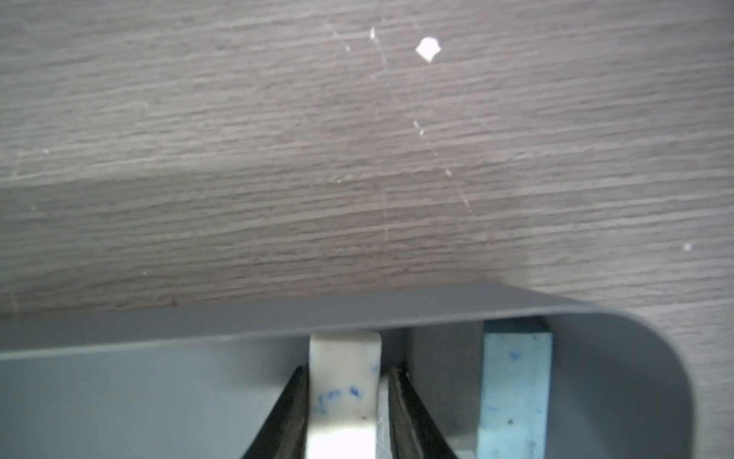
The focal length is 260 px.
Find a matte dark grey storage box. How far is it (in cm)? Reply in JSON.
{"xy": [156, 383], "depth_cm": 10.2}
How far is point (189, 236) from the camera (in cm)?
9.7
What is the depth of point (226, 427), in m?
0.103
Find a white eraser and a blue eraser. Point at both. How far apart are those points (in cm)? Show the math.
White eraser: pixel (342, 356), depth ≈ 8.1 cm
Blue eraser: pixel (518, 340), depth ≈ 8.5 cm
Offset across the image ≈ 5.8 cm
Depth offset = 8.5 - 8.1 = 0.4 cm
Straight-line distance = √(offset across the image² + depth offset²) = √(5.8² + 0.4²) = 5.8 cm
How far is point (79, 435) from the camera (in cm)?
10.5
